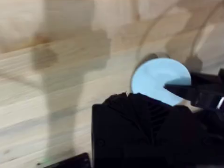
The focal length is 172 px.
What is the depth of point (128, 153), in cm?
11.3
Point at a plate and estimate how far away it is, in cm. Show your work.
Position in the image: (153, 75)
Edges: (135, 68), (185, 85)
Size in the image = √((185 − 135)² + (85 − 68)²) = 53 px
Actual size ≈ 11.0 cm
Depth = focal length × actual size ÷ size in the image = 172 × 11.0 ÷ 53 = 35.7 cm
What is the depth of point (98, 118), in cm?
14.7
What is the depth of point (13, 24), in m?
0.246
